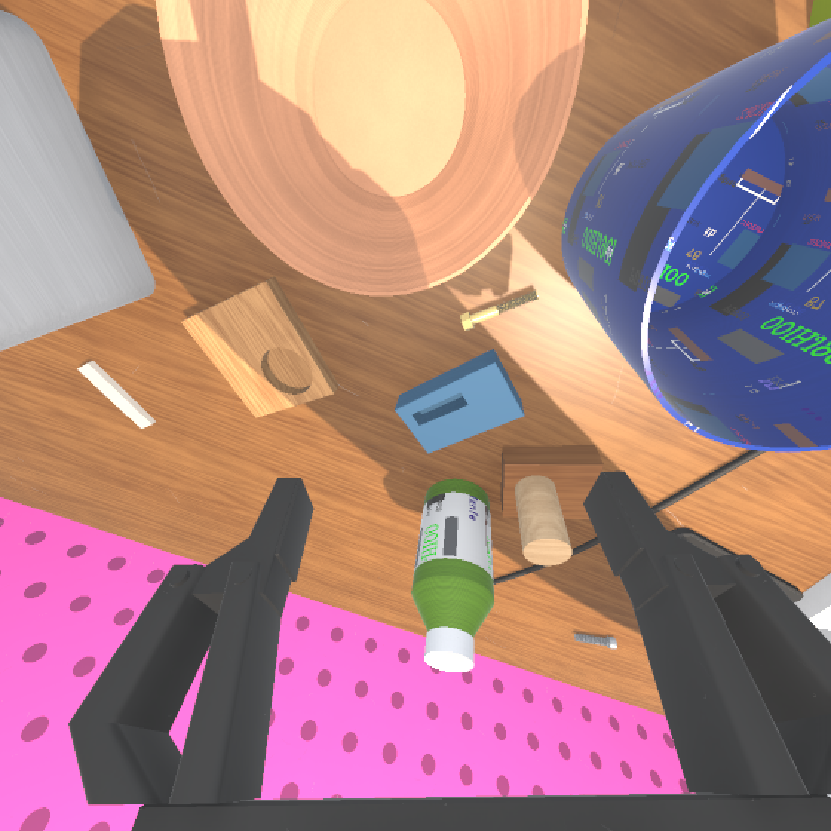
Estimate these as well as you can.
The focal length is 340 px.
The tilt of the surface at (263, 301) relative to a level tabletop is 0°.
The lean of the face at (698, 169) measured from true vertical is 0°.
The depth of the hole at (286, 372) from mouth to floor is 9 mm.
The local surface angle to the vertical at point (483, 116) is 40°.
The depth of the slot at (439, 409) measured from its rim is 14 mm.
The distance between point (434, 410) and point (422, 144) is 147 mm.
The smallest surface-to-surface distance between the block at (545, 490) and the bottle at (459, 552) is 10 mm.
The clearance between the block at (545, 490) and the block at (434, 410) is 32 mm.
